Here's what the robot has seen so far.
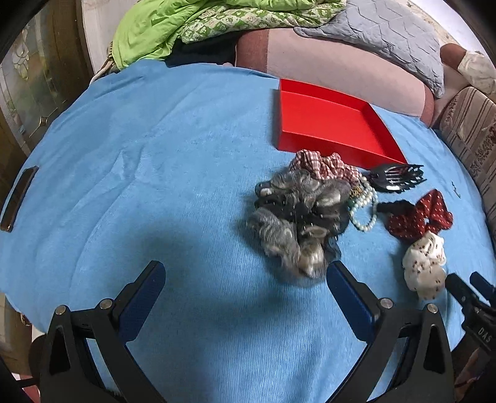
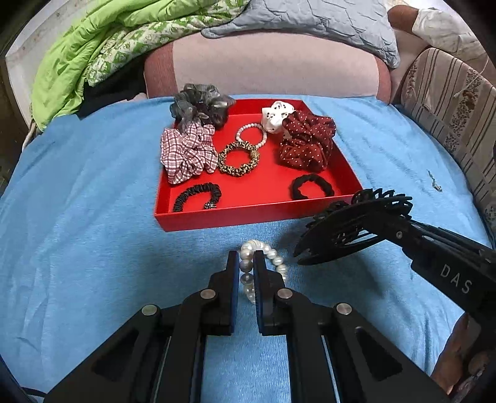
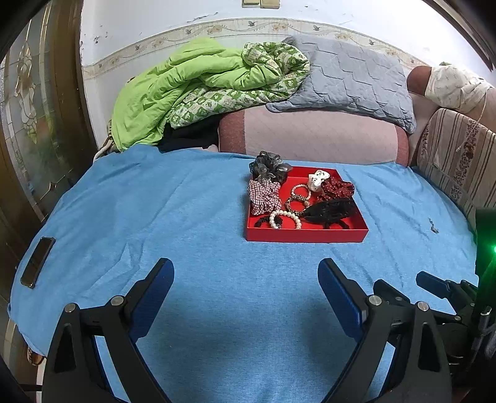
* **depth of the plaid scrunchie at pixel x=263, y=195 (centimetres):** 39.7
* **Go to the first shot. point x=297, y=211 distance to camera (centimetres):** 16.0
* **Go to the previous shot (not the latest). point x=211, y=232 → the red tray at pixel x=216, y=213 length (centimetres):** 2.9
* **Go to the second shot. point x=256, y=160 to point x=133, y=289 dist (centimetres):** 21.8
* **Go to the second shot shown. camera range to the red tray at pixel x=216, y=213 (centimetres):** 18.3
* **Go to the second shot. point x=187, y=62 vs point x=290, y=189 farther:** point x=187, y=62
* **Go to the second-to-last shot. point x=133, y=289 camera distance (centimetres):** 15.9
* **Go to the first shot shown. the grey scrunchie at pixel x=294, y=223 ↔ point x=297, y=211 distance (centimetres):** 1.5
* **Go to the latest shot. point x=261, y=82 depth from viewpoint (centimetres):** 53.5
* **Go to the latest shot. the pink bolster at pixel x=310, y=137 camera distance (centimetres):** 60.2
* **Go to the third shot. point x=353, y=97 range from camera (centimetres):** 52.2
